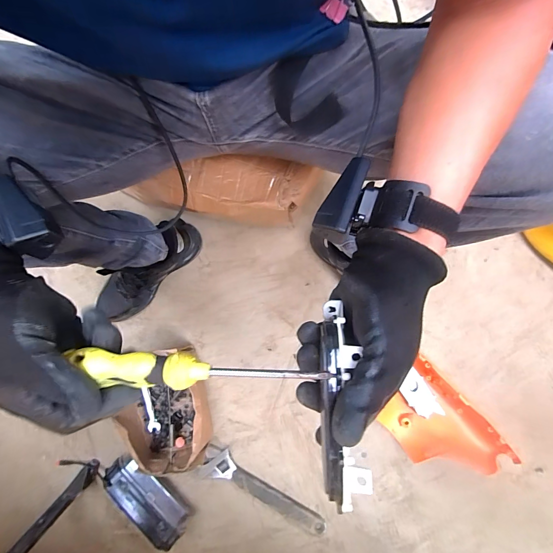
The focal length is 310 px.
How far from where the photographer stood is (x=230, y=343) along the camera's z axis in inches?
26.20

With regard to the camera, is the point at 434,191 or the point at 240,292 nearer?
the point at 434,191

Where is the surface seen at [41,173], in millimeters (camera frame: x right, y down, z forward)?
(-253, -111, 329)

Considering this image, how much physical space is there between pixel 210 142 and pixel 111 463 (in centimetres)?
66.2

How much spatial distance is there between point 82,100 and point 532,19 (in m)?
0.394

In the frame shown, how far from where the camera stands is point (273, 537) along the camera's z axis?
611mm

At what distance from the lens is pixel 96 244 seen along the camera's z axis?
0.483 metres

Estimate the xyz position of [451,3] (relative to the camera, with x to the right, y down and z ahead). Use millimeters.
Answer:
(125, -195, 219)

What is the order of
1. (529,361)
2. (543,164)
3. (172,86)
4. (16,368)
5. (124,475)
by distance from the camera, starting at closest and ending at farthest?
(16,368) → (543,164) → (172,86) → (124,475) → (529,361)

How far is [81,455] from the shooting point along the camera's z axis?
0.639 metres

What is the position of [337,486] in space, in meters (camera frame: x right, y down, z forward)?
(0.041, 0.141, 0.205)

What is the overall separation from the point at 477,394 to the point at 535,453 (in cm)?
14.2

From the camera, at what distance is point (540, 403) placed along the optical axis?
2.117 ft

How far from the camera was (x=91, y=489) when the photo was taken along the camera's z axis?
0.630 metres

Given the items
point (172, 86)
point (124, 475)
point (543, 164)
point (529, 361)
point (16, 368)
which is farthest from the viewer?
point (529, 361)

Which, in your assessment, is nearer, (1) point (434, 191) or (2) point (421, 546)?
(1) point (434, 191)

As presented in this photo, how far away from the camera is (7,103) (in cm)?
30.3

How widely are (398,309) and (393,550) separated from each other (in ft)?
2.216

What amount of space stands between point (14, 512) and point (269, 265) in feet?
2.315

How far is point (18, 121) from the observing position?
0.307 metres

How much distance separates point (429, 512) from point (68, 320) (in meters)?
0.747

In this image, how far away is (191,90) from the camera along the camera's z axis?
321 millimetres

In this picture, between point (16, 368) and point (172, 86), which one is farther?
point (172, 86)
